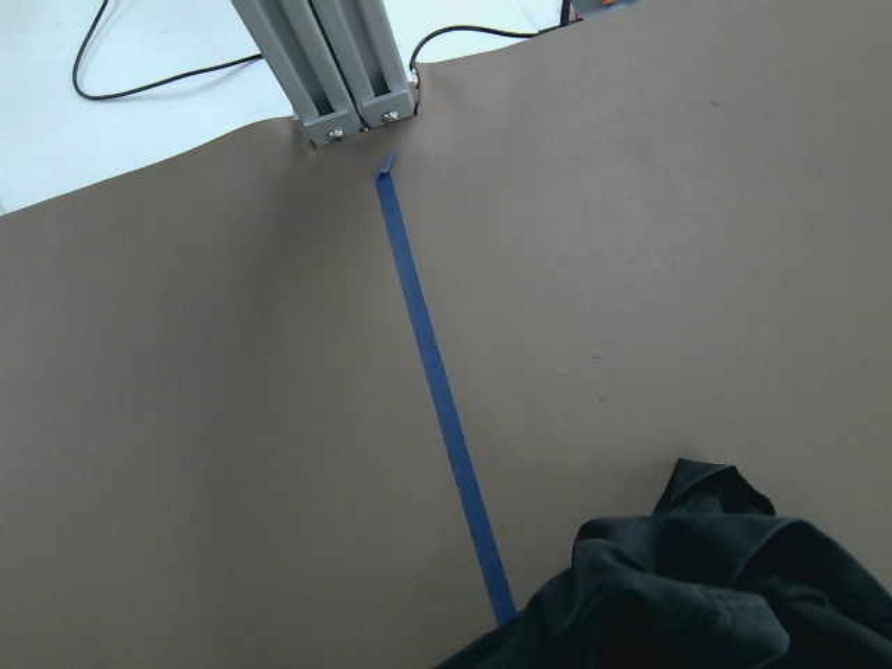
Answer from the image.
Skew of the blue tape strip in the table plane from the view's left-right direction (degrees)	76
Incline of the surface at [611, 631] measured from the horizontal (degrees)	40
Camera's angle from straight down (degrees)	19
